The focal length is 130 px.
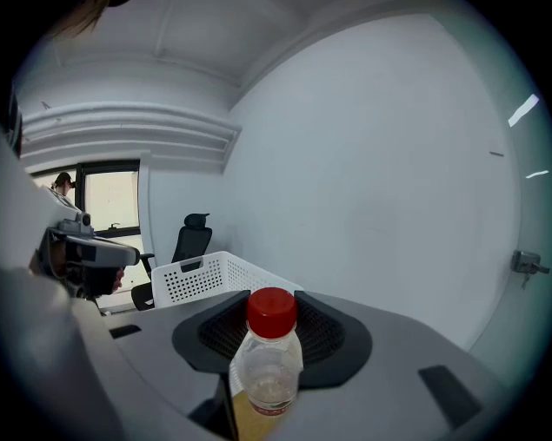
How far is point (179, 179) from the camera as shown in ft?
4.354

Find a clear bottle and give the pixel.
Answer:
(270, 367)

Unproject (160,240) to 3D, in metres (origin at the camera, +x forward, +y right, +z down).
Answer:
(1.221, -1.338, 0.215)

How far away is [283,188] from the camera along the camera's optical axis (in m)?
0.932

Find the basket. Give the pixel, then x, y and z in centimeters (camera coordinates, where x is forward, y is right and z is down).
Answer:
(215,272), at (43.6, -22.3, 18.8)

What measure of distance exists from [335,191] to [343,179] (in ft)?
0.250

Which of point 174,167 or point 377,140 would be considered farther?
point 174,167

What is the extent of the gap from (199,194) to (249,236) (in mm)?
882

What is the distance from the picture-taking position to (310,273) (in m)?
0.815

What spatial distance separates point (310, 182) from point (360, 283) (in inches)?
25.18

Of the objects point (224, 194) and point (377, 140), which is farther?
point (224, 194)

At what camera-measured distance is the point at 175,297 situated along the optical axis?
1.056 feet

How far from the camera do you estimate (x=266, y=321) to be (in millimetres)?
70

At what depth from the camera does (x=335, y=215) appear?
2.240ft

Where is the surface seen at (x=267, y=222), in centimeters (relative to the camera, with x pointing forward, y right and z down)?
(108.4, -7.2, 1.8)

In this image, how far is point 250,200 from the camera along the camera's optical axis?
4.025 feet

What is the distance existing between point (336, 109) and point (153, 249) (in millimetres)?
2087

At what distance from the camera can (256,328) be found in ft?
0.235

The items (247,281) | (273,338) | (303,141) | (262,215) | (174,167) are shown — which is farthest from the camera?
(174,167)
